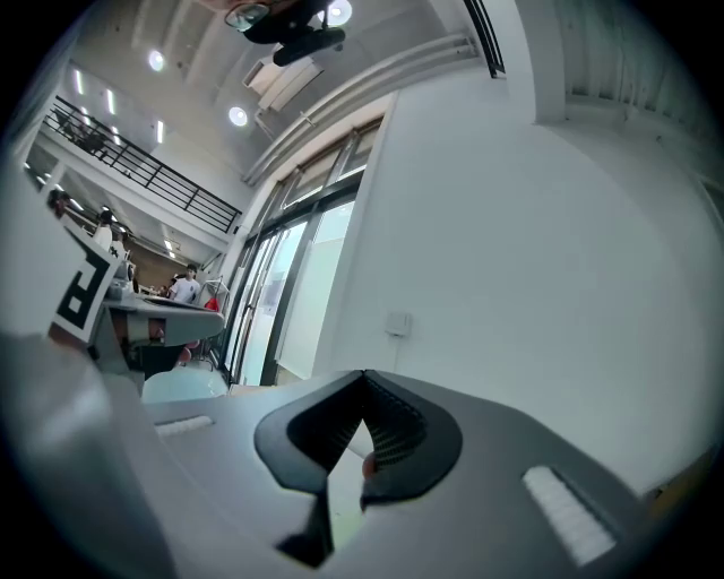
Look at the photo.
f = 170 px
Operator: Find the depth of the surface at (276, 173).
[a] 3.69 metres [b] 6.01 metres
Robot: [a] 3.69 metres
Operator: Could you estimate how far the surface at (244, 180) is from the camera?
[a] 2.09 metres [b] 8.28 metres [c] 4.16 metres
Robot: [c] 4.16 metres
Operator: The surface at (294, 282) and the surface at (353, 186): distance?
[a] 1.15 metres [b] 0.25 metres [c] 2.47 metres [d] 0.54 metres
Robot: [a] 1.15 metres
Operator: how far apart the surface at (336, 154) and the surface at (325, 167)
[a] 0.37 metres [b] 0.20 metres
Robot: [a] 0.37 metres
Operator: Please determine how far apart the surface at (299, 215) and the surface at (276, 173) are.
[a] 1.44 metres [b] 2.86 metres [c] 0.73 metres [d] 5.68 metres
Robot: [b] 2.86 metres
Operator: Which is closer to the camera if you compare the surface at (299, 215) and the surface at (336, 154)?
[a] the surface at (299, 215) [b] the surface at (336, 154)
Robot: [a] the surface at (299, 215)
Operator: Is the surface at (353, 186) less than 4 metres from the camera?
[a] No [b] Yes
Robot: [b] Yes
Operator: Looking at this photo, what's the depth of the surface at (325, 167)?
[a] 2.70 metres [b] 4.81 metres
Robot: [a] 2.70 metres
